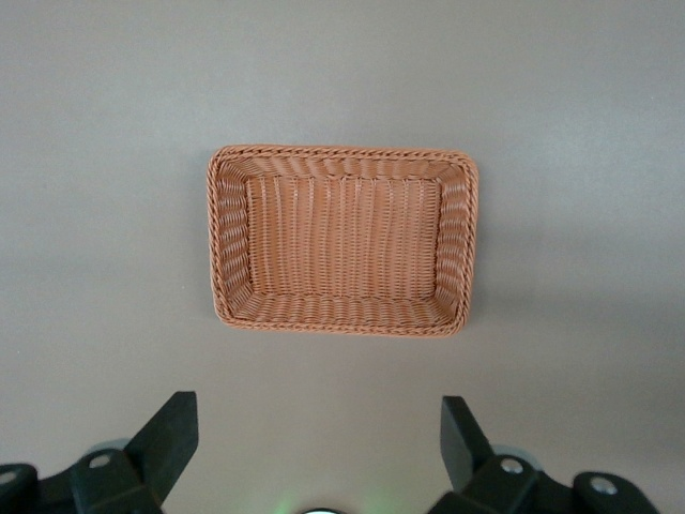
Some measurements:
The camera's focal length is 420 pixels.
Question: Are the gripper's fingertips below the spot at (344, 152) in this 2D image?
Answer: Yes.

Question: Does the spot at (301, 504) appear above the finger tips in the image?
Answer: No.

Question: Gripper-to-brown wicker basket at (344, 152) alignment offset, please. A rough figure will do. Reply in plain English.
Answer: You'd go 1 centimeter right and 17 centimeters up.

